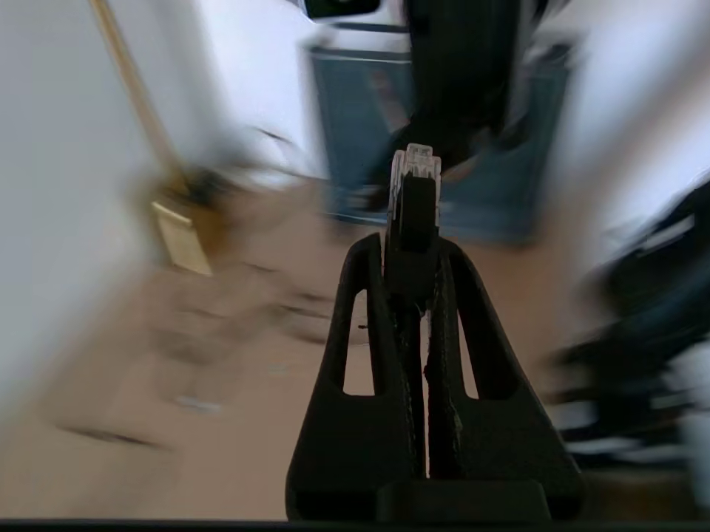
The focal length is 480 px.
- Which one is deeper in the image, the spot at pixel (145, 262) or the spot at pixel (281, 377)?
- the spot at pixel (145, 262)
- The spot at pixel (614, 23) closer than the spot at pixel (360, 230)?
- yes
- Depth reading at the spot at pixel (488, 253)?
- 67.7 cm
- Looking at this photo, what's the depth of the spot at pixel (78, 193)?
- 57.7 cm
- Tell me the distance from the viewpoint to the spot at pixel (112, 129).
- 61.2 cm
